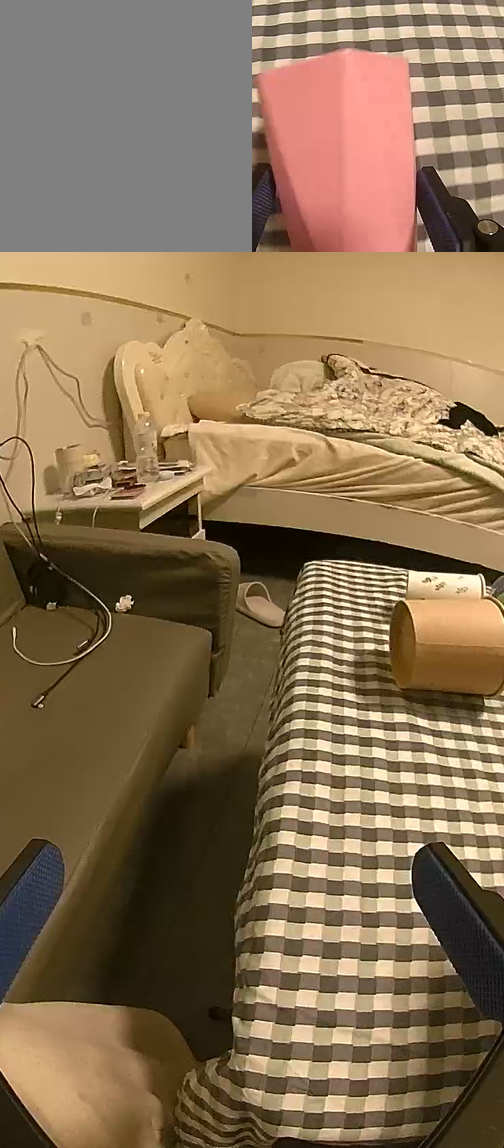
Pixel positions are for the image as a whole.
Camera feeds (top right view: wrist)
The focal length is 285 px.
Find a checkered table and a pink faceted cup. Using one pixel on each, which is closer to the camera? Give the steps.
Checkered table: at (439, 17), depth ≈ 18.3 cm
Pink faceted cup: at (346, 170), depth ≈ 8.8 cm
Comparison: 8.8 < 18.3
Answer: pink faceted cup
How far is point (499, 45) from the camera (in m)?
0.173
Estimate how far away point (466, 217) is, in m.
0.077
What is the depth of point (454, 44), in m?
0.175
